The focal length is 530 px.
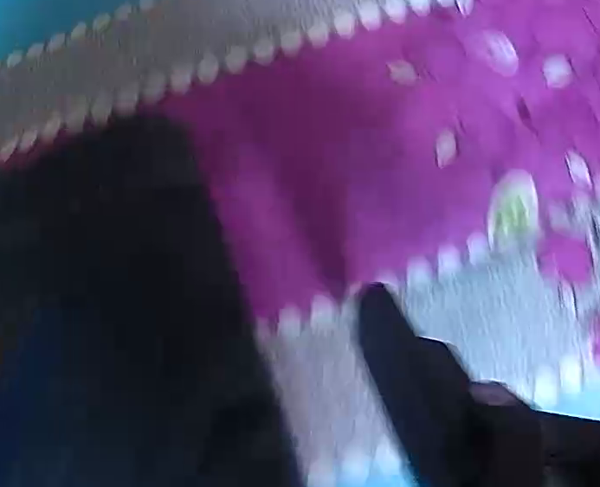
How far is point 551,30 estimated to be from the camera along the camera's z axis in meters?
0.140

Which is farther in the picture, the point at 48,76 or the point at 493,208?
the point at 48,76

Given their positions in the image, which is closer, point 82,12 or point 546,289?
point 546,289

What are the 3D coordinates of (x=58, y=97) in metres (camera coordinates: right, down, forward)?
(-0.076, -0.045, 0.152)

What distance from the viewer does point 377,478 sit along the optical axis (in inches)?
4.72

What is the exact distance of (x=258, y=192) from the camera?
0.455 ft

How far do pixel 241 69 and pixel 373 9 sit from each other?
0.044 m

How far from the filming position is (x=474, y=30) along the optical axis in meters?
0.143

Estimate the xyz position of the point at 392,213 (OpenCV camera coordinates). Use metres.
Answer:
(0.023, -0.007, 0.133)

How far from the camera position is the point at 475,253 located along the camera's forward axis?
0.419ft

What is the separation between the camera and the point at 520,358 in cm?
12.1

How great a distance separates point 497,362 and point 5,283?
0.134 m

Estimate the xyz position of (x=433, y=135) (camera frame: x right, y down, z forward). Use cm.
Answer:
(3.6, -2.7, 13.7)

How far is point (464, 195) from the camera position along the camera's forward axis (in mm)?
132

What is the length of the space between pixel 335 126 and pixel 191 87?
4.4cm

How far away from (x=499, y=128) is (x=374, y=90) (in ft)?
0.119

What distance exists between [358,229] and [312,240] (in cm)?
1.2

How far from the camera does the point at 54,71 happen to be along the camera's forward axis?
0.505 ft

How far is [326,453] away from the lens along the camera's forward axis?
12.3 centimetres
